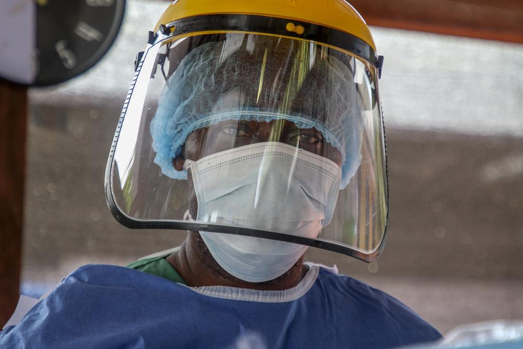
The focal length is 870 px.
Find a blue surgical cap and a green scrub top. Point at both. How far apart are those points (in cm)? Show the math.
Blue surgical cap: at (246, 98), depth ≈ 95.7 cm
Green scrub top: at (158, 268), depth ≈ 104.9 cm
Offset in the image plane ≈ 22.6 cm
Depth offset = 104.9 − 95.7 = 9.2 cm
Straight-line distance = √(offset in the image plane² + depth offset²) = √(22.6² + 9.2²) = 24.4 cm
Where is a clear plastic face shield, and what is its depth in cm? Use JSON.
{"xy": [252, 144], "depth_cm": 95.1}
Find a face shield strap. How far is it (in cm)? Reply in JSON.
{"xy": [272, 30], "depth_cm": 96.5}
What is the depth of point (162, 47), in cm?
103.5
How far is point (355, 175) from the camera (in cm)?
102.3
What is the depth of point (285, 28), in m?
0.966
